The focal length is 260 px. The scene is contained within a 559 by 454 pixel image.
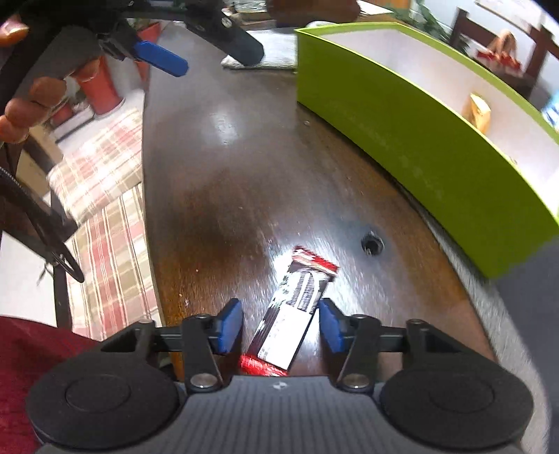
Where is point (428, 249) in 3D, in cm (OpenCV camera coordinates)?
(12.1, 0.6, 18.6)

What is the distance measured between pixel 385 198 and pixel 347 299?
0.316 feet

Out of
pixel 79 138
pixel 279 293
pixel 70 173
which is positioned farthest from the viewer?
pixel 79 138

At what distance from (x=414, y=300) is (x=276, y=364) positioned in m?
0.107

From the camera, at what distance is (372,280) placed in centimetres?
17.7

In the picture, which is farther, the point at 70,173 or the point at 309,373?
the point at 70,173

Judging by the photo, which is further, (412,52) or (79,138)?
(79,138)

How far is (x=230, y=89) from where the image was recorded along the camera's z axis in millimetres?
305

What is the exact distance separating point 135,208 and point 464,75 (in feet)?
2.294

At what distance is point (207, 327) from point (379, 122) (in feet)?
0.660

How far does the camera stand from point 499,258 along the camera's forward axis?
5.81 inches

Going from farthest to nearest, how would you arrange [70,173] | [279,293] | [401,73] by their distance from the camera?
[70,173] → [401,73] → [279,293]

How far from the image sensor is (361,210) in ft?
0.670

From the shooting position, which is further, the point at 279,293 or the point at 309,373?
the point at 279,293

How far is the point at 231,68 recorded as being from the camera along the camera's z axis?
339 millimetres

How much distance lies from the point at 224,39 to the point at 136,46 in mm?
102

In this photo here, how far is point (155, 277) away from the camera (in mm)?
190

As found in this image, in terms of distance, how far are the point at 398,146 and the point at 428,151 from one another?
0.031 m

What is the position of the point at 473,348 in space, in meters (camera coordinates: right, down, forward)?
(0.149, 0.082, 0.146)

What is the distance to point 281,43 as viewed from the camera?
1.227 feet

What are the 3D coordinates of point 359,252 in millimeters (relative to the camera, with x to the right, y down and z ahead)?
(60, 8, 187)

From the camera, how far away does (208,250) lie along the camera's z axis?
19.6 centimetres

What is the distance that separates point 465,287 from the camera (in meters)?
0.168
